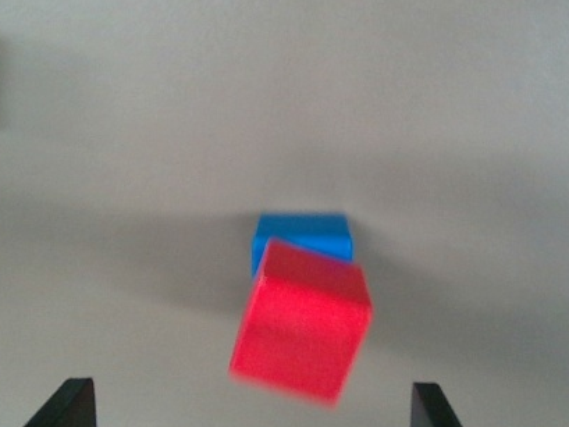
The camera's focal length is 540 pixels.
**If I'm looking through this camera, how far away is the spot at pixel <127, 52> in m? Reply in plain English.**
0.287 m from the camera.

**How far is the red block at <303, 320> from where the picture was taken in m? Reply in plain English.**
The camera is 0.223 m from the red block at <303, 320>.

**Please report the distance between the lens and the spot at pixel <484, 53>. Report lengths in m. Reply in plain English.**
Roughly 0.281 m.

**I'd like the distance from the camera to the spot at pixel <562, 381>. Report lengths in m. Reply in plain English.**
It's roughly 0.332 m from the lens.

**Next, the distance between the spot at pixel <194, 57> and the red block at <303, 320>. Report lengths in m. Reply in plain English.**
It comes to 0.153 m.

